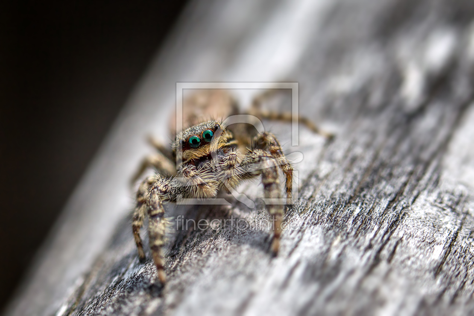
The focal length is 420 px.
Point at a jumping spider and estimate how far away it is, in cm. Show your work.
Position in the image: (210, 168)
Endpoints: (133, 216), (303, 118)
Apparent span = sqrt((303 - 133)^2 + (216 - 118)^2) = 196 px
Real span: about 1.1 cm
Depth = focal length * real span / apparent span = 420 * 1.1 / 196 = 2.4 cm
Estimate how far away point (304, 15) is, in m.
0.03
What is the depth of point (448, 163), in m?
0.02
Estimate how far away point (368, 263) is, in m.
0.01
